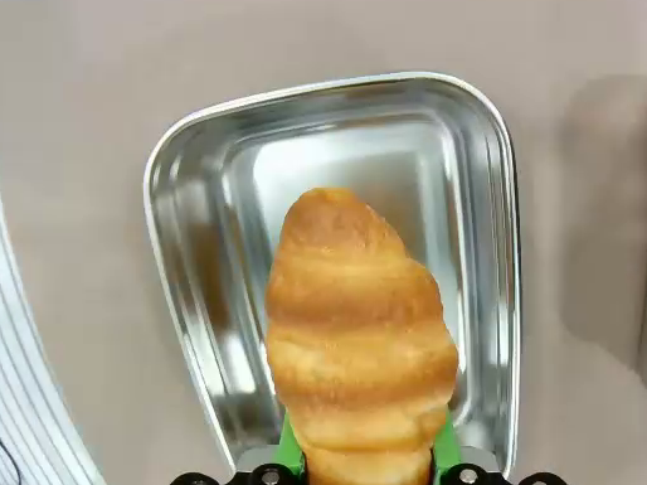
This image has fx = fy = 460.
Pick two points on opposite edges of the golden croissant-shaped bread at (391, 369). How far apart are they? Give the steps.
Actual size ≈ 4.4 cm
Endpoints: (279, 396), (455, 355)
Size in pixels = √((455 - 279)² + (396 - 355)²) = 181 px
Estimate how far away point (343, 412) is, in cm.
10.1
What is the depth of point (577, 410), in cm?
24.0
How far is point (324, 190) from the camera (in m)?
0.113
